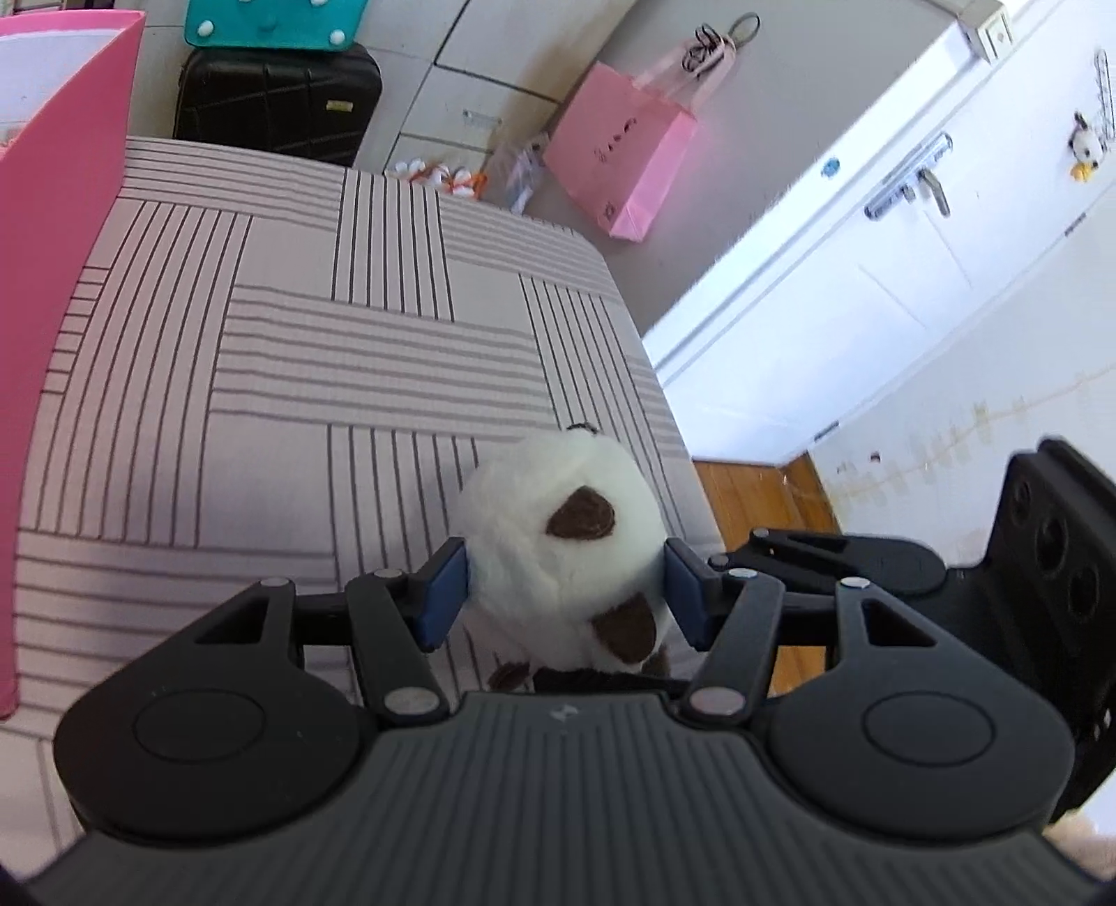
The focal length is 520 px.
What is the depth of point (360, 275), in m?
0.265
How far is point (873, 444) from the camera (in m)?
1.445
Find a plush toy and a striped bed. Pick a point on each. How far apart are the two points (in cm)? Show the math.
Plush toy: pixel (558, 550), depth ≈ 13.5 cm
Striped bed: pixel (294, 362), depth ≈ 21.5 cm
Offset in the image plane ≈ 13.6 cm
Depth offset = 21.5 − 13.5 = 8.0 cm
Total distance = √(offset in the image plane² + depth offset²) = √(13.6² + 8.0²) = 15.8 cm
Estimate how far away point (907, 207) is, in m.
0.709
